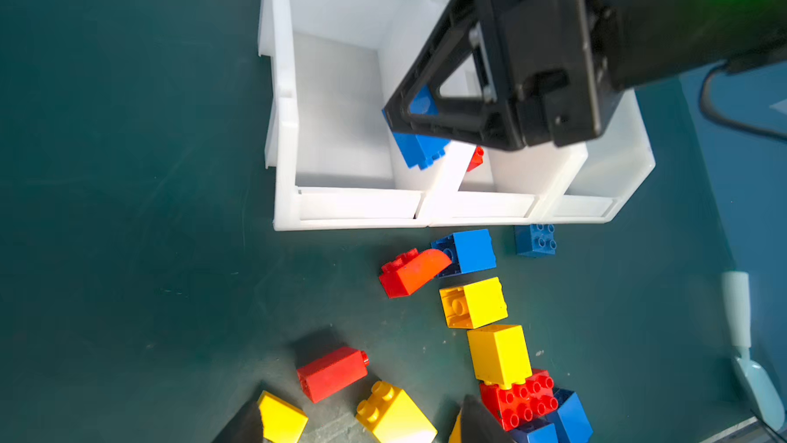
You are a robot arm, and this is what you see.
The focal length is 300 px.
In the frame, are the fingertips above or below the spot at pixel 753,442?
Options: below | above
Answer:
above
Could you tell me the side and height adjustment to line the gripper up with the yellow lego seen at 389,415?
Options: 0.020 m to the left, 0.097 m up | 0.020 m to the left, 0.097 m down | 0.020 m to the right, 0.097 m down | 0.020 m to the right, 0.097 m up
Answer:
0.020 m to the right, 0.097 m down
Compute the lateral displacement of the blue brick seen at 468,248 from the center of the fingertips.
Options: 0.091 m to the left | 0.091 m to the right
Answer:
0.091 m to the right
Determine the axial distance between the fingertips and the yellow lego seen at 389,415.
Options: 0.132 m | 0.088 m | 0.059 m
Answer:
0.059 m
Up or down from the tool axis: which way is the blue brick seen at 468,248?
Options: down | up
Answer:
down
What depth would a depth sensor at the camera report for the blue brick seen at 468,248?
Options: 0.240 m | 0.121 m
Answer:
0.240 m
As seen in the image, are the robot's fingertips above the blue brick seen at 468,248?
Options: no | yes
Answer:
no
